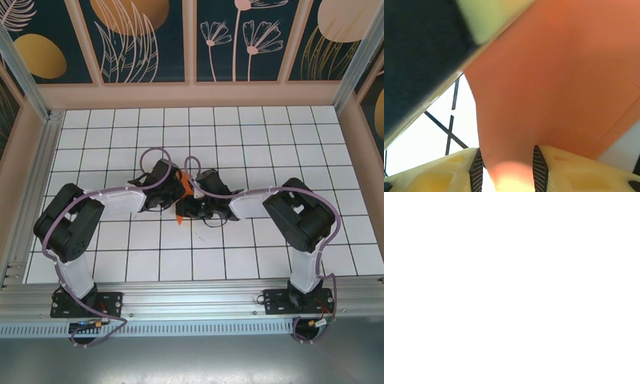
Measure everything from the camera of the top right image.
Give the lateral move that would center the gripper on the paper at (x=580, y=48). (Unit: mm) right 25 millimetres
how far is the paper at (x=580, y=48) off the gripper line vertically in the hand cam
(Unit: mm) up 44 millimetres
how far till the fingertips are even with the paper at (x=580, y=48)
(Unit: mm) 10 millimetres
